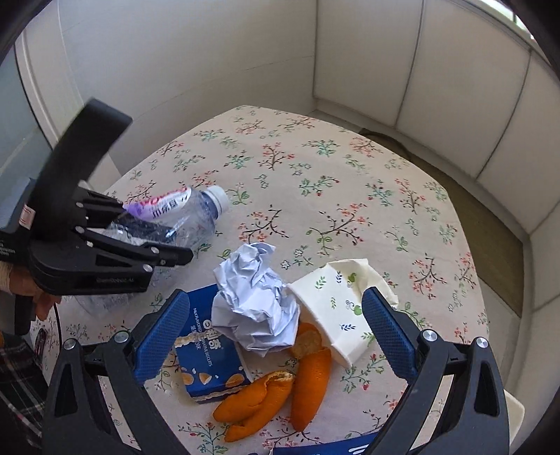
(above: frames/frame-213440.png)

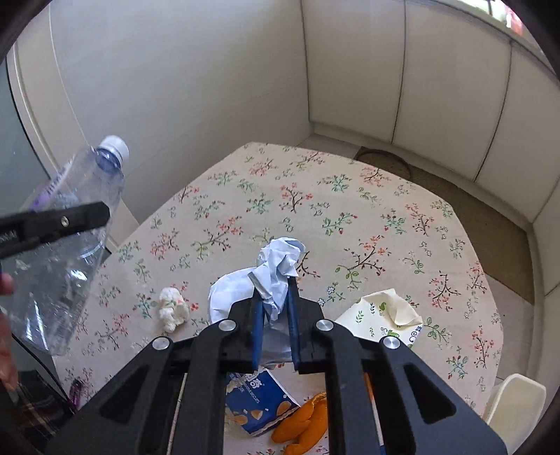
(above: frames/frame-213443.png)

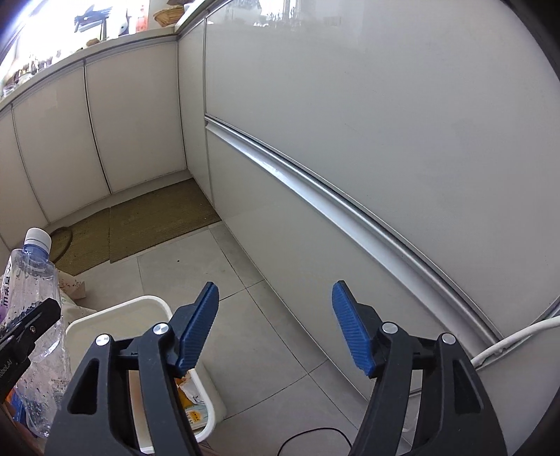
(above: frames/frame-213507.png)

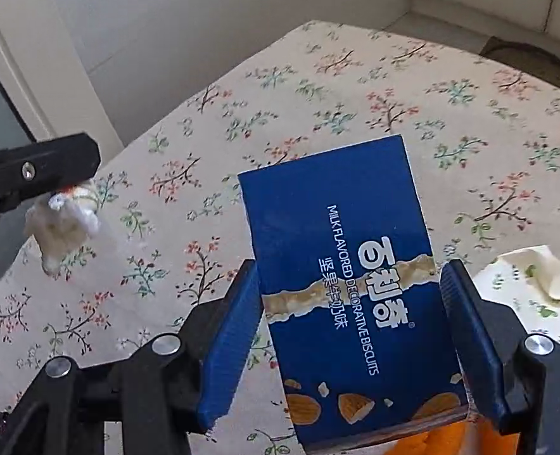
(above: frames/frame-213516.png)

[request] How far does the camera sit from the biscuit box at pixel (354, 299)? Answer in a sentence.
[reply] The camera depth at the biscuit box at pixel (354, 299) is 0.112 m.
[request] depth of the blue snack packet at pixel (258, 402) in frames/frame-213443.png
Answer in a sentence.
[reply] As far as I can tell, the blue snack packet at pixel (258, 402) in frames/frame-213443.png is 0.152 m from the camera.
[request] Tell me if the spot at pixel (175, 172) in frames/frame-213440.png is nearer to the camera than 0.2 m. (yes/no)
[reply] no
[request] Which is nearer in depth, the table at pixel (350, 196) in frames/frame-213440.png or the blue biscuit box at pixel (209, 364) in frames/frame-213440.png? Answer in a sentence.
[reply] Comparing the table at pixel (350, 196) in frames/frame-213440.png and the blue biscuit box at pixel (209, 364) in frames/frame-213440.png, the smaller distance from the camera belongs to the blue biscuit box.
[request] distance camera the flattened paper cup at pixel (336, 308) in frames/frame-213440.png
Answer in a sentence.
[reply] From where the picture was taken, the flattened paper cup at pixel (336, 308) in frames/frame-213440.png is about 0.158 m away.
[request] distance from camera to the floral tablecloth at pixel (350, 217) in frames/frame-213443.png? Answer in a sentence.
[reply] From where the picture was taken, the floral tablecloth at pixel (350, 217) in frames/frame-213443.png is about 0.290 m away.
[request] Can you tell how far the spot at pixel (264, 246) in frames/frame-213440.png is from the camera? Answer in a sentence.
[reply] The camera depth at the spot at pixel (264, 246) in frames/frame-213440.png is 0.159 m.
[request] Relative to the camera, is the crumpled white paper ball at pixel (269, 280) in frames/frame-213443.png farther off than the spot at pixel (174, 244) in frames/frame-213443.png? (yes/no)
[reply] no
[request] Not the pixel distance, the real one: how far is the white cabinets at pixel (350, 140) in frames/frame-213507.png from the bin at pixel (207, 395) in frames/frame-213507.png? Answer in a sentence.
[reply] In the real scene, the white cabinets at pixel (350, 140) in frames/frame-213507.png and the bin at pixel (207, 395) in frames/frame-213507.png are separated by 0.315 m, point to point.
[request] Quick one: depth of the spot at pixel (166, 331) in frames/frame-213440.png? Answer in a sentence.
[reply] The camera's distance to the spot at pixel (166, 331) in frames/frame-213440.png comes out to 0.079 m.
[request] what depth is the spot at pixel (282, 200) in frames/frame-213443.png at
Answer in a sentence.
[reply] The range from the camera to the spot at pixel (282, 200) in frames/frame-213443.png is 0.324 m.
